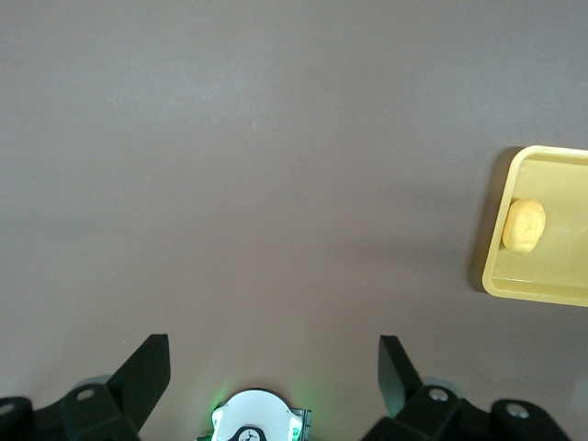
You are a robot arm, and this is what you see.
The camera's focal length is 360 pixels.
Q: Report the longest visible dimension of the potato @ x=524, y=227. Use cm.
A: Somewhere around 9.2 centimetres.
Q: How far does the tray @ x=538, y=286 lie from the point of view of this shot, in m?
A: It's about 0.617 metres away.
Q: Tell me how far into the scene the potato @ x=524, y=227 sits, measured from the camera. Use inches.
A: Somewhere near 23.0 inches.
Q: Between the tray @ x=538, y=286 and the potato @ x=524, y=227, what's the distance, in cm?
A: That's roughly 11.8 centimetres.
